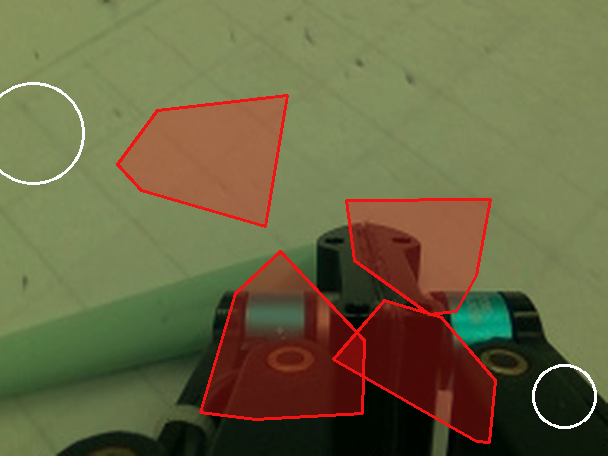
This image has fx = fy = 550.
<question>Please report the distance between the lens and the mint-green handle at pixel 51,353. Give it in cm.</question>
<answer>10.7 centimeters.</answer>
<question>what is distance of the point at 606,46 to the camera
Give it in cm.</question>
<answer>15.4 centimeters.</answer>
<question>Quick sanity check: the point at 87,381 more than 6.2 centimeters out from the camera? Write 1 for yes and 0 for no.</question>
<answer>1</answer>
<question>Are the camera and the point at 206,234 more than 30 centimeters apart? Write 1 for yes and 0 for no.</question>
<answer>0</answer>
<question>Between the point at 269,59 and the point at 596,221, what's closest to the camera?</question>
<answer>The point at 596,221.</answer>
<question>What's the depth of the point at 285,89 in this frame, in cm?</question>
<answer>14.5 centimeters.</answer>
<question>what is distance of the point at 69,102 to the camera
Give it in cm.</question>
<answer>14.2 centimeters.</answer>
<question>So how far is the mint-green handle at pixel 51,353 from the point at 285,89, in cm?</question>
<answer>8.4 centimeters.</answer>
